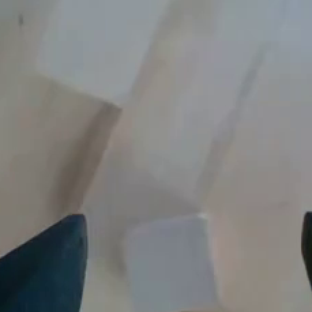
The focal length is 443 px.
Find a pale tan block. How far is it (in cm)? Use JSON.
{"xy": [169, 266], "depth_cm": 17.3}
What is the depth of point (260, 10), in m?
0.178
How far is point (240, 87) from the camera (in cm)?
17.7
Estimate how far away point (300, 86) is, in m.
0.175
